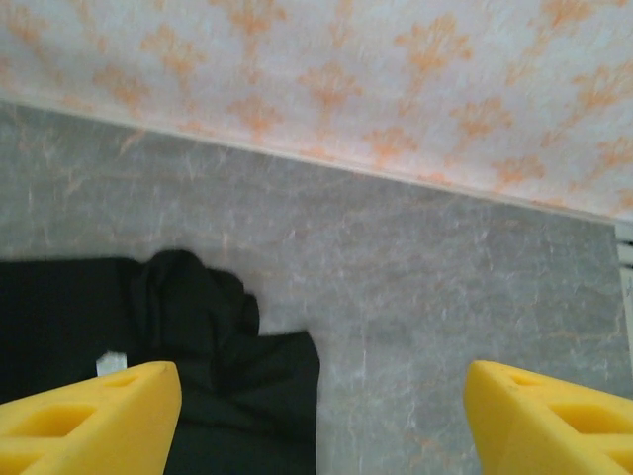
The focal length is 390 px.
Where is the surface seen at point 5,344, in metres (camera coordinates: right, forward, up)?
(-0.269, 0.326, -0.094)

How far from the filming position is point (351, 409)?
1.136 feet

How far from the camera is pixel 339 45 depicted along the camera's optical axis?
12.01 inches

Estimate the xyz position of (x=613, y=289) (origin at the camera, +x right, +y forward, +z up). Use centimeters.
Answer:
(31.8, 41.5, -6.0)

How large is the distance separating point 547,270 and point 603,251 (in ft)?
0.253

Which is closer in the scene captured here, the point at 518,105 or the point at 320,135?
the point at 518,105

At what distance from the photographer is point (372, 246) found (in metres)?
0.403

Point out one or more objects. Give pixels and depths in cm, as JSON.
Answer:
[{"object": "t-shirt", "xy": [207, 337], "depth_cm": 31.4}]

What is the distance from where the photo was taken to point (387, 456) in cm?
33.6

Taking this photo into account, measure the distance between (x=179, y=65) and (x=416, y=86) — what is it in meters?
0.217

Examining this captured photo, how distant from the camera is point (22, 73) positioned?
0.403 metres

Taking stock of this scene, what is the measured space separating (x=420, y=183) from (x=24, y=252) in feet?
1.339

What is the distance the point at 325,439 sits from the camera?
0.335 meters

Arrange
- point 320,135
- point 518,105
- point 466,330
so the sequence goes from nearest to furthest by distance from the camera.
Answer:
point 518,105 < point 466,330 < point 320,135

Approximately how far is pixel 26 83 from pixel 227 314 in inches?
13.66

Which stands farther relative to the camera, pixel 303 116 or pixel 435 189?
pixel 435 189

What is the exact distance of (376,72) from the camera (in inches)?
12.75

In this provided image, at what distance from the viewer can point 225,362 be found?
32.9 centimetres
